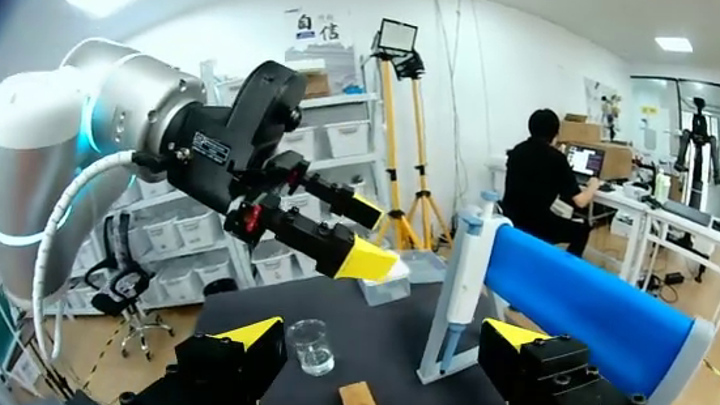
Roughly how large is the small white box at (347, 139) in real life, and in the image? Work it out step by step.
Real size ≈ 25.3 cm
Opposite edges: (329, 141), (367, 137)
Size in pixels = √((367 - 329)² + (141 - 137)²) = 38 px
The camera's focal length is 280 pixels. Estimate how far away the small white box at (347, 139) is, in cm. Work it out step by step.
Distance = focal length × real size / size in pixels = 280 × 25.3 / 38 = 186.4 cm
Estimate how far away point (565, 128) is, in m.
2.555
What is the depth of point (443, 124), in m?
2.436
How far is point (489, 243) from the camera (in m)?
0.260
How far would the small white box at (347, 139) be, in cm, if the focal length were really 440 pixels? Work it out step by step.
Distance = focal length × real size / size in pixels = 440 × 25.3 / 38 = 292.9 cm
